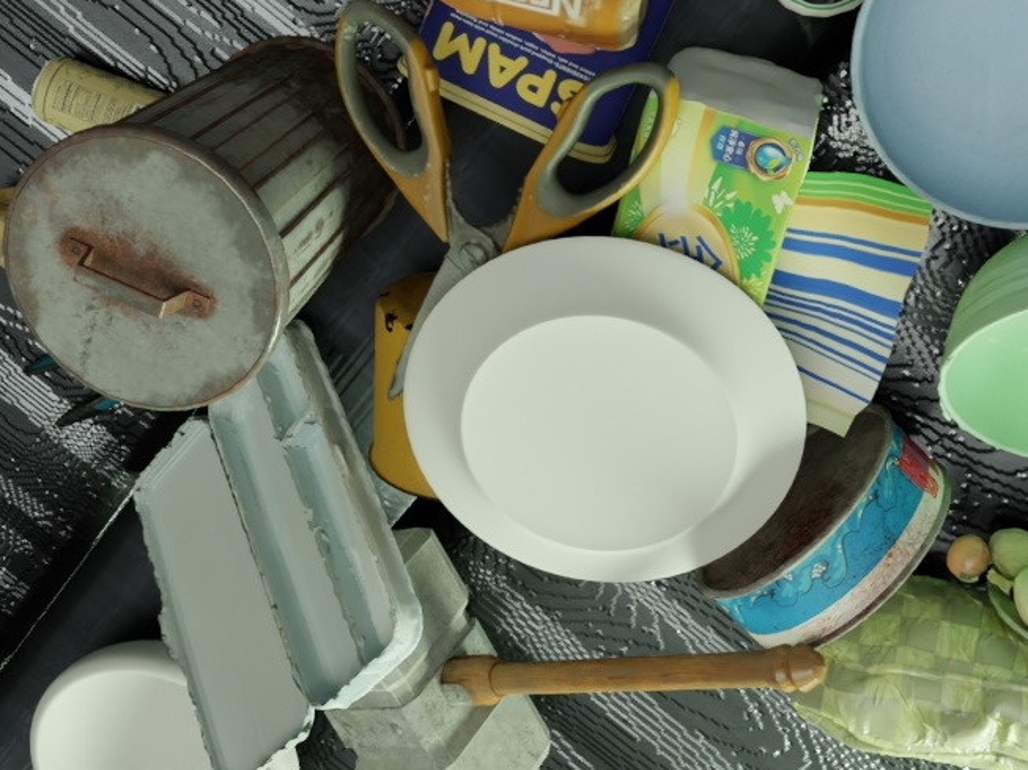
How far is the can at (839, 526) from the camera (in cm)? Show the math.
Edges: (915, 441), (754, 641)
Real span ≈ 12.9 cm
Span in pixels = √((915 - 754)² + (641 - 441)²) = 257 px
Focal length ≈ 1440 px
Depth = focal length · real span / span in pixels = 1440 · 12.9 / 257 = 72.3 cm
